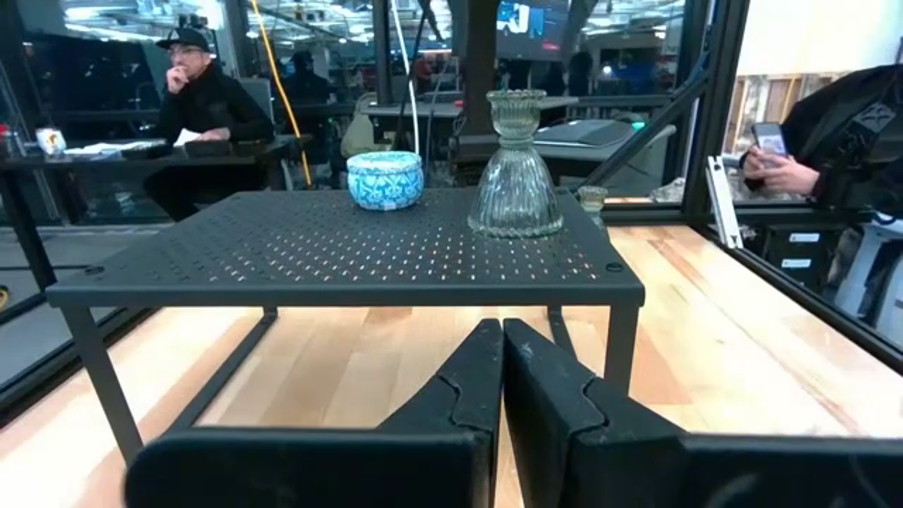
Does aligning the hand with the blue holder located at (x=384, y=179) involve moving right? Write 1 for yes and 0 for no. 0
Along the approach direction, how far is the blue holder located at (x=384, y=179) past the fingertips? 27.3 centimetres
